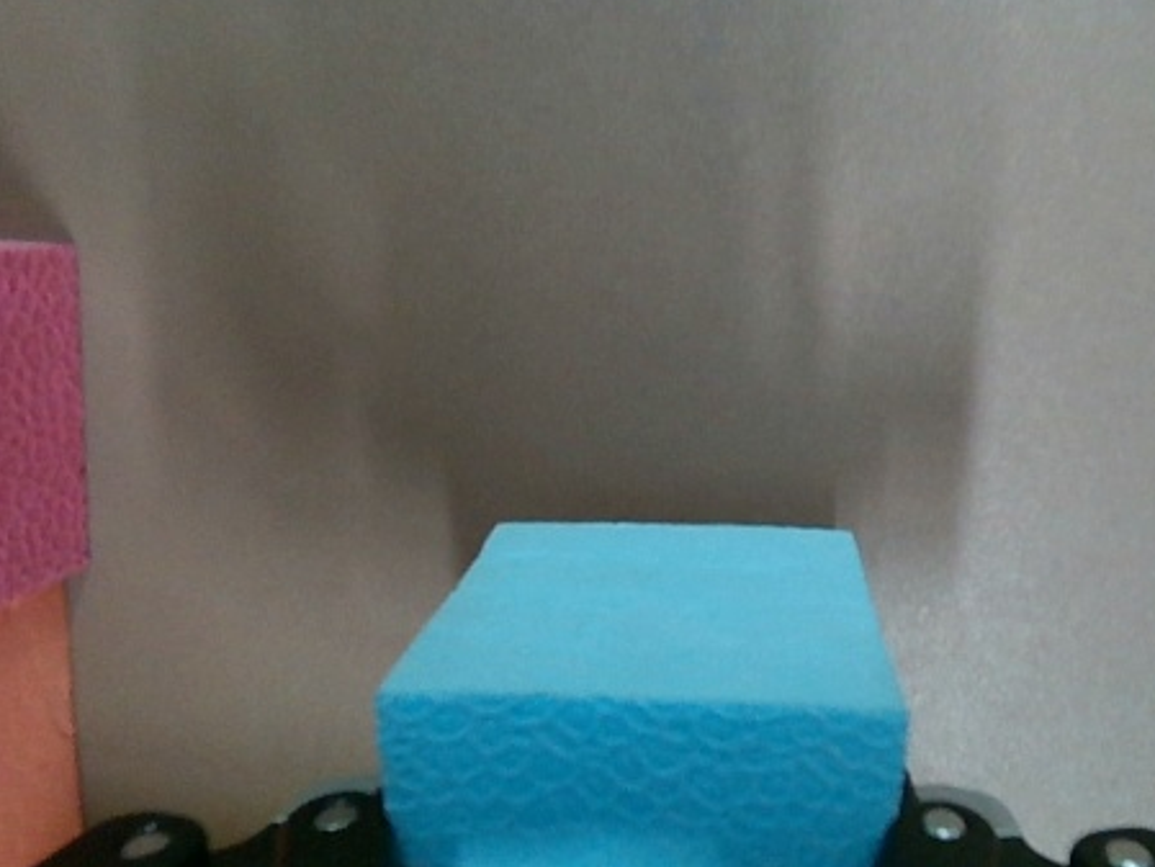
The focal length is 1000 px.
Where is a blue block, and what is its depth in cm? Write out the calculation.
Location: (644, 734)
Edge pixels: (381, 758), (904, 758)
Size in pixels = 904 - 381 = 523 px
Actual size ≈ 5.7 cm
Depth = focal length × actual size / size in pixels = 1000 × 5.7 / 523 = 10.9 cm
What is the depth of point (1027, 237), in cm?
16.8
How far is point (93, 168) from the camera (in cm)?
17.3
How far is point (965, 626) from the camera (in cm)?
18.0
